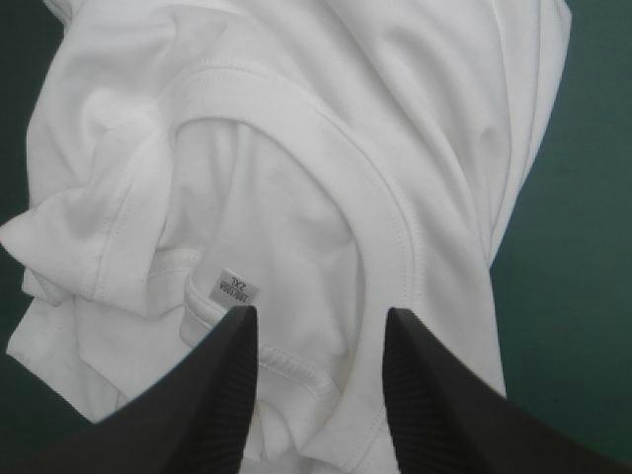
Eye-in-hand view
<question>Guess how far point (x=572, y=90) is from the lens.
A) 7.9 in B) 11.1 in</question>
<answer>A)</answer>
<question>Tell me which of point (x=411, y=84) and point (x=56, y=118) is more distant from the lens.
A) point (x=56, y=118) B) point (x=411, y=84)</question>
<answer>A)</answer>
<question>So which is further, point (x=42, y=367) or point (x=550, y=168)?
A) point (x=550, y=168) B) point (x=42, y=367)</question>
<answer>B)</answer>
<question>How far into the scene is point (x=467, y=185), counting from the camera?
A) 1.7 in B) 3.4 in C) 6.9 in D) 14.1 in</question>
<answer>C)</answer>
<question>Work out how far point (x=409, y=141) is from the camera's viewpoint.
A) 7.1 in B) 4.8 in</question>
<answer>A)</answer>
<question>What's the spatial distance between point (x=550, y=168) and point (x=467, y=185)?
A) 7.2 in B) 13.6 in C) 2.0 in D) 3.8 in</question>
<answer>C)</answer>
